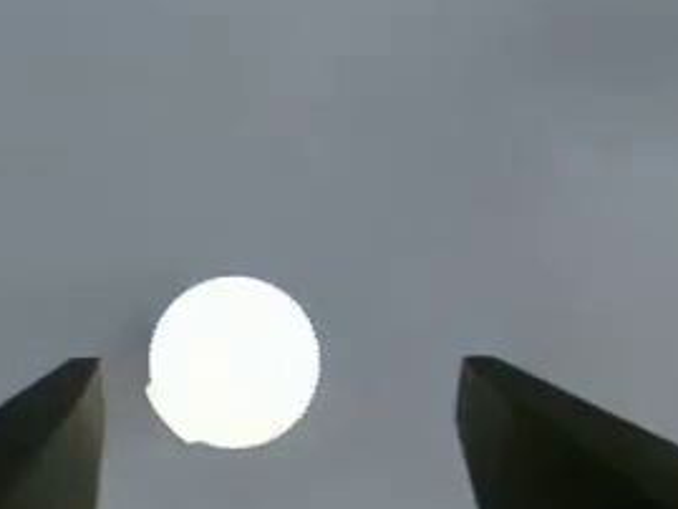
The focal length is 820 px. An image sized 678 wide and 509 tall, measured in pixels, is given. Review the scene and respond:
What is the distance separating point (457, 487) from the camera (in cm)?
19.3

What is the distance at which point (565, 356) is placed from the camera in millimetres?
201

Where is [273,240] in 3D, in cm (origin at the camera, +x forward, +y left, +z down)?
(19.0, 1.6, -0.3)

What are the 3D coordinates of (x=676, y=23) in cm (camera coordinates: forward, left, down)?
(21.6, -8.2, -5.7)

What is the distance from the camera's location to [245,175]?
19.0 centimetres

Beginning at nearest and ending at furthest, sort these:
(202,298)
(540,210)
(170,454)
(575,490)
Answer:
(575,490), (202,298), (170,454), (540,210)

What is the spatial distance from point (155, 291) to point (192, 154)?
33 millimetres

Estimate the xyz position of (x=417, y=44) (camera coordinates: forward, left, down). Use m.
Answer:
(0.202, -0.018, -0.050)

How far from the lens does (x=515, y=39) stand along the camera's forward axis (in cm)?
20.7

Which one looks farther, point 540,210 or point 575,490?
point 540,210

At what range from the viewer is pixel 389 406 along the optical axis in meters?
0.191

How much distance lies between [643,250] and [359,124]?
0.244ft

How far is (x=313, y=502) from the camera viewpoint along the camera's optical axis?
0.609 ft

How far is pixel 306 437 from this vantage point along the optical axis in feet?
0.613

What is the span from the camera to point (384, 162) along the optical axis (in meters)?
0.197

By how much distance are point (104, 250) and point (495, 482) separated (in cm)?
11.2

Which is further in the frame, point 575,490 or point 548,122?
point 548,122

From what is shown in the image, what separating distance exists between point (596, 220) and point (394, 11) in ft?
0.227

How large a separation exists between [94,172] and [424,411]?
9.3 centimetres

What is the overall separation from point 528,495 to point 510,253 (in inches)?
4.46

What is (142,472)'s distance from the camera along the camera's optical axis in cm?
17.9

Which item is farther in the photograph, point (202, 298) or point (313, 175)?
point (313, 175)

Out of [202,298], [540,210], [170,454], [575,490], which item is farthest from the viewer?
[540,210]
